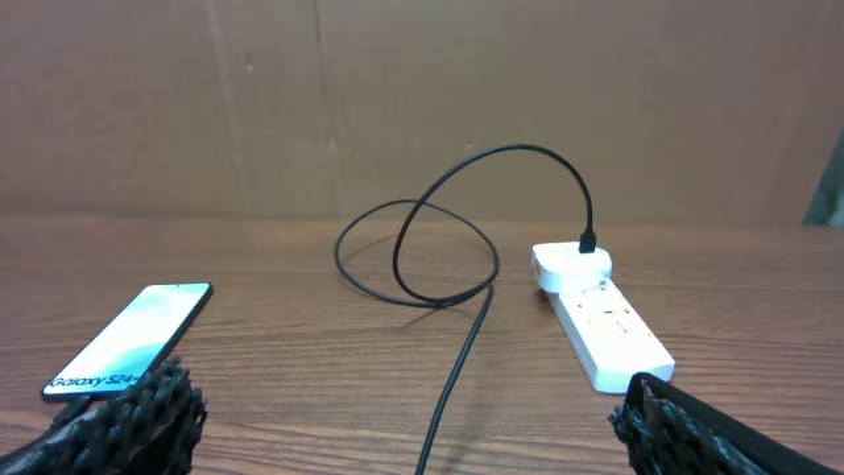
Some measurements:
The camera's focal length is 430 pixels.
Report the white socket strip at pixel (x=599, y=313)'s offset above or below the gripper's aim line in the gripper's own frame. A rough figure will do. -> down: 15 cm
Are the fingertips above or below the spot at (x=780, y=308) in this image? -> below
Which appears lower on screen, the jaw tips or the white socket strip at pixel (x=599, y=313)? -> the jaw tips
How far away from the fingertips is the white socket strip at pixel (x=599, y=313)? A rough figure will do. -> approx. 33 cm
